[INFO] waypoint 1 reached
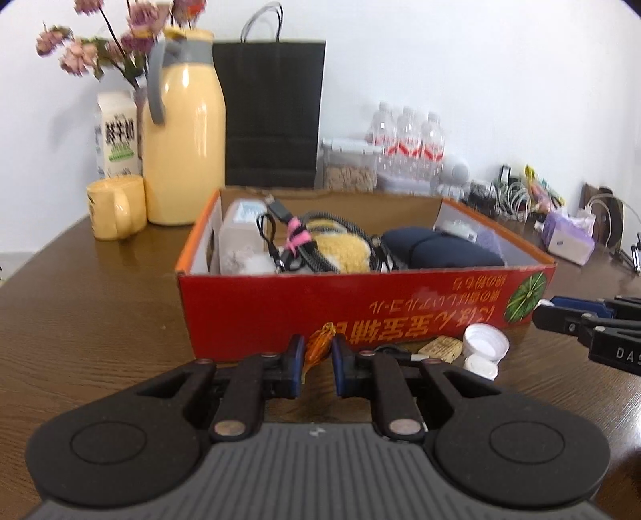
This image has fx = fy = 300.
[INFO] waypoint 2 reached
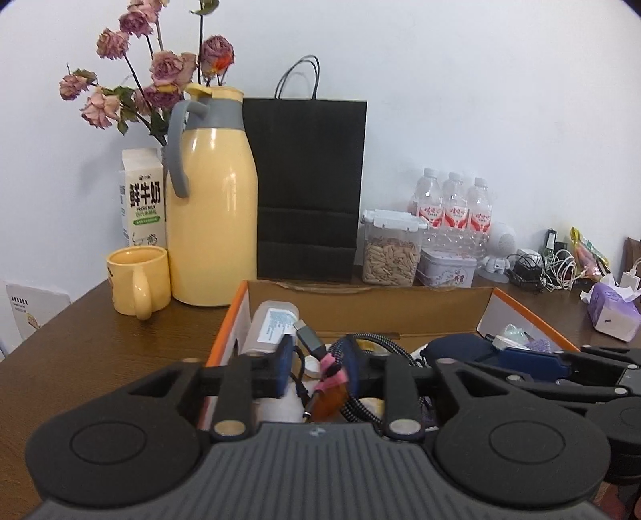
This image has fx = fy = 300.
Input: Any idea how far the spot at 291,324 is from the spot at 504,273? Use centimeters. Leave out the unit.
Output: 61.2
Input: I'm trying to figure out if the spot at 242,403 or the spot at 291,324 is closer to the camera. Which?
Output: spot at 242,403
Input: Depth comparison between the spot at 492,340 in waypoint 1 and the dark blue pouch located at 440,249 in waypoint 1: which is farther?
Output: dark blue pouch located at 440,249 in waypoint 1
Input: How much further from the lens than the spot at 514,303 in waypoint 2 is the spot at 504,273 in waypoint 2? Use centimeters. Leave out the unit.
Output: 32.1
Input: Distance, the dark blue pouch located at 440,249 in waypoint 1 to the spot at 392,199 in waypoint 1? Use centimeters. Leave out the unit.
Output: 16.8
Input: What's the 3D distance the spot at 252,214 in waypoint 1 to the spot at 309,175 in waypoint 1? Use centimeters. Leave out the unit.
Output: 31.5
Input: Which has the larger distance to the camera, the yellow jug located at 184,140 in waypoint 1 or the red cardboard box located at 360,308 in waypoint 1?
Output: yellow jug
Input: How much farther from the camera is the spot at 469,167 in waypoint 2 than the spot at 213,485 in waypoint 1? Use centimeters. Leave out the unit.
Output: 56.2
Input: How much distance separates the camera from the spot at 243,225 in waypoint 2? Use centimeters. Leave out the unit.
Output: 41.2
